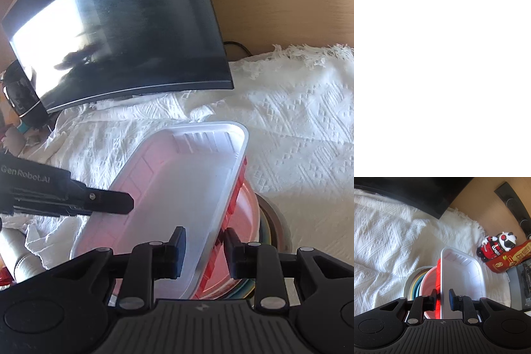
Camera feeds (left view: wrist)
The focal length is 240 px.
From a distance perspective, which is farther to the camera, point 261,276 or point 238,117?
point 238,117

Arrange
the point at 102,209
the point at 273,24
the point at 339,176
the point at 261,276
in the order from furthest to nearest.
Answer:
the point at 273,24
the point at 339,176
the point at 102,209
the point at 261,276

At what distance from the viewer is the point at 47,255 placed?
400 mm

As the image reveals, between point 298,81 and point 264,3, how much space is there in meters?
0.166

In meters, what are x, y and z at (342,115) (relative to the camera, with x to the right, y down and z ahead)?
(0.275, -0.104, 0.330)

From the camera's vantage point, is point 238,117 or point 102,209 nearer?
point 102,209

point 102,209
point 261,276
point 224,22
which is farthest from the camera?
point 224,22

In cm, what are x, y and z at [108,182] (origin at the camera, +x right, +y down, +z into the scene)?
(-13.6, 1.1, 46.7)

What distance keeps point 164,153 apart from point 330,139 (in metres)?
0.289

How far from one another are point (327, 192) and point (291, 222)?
0.072 metres

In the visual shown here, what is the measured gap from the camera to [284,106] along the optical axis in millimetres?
382

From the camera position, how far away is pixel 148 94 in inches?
19.69

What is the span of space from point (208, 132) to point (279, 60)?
0.296m

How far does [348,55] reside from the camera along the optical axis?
1.015 feet

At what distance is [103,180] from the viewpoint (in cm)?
47.6

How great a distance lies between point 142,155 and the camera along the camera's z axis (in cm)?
21.3

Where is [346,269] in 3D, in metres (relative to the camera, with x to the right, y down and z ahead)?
(0.055, 0.032, 0.062)

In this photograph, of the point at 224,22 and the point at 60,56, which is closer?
the point at 224,22

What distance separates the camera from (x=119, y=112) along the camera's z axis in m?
0.518

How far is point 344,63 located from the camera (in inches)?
12.64

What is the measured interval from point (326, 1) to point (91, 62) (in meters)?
0.515

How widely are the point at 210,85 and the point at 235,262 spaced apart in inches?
14.73

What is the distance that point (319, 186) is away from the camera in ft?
1.012
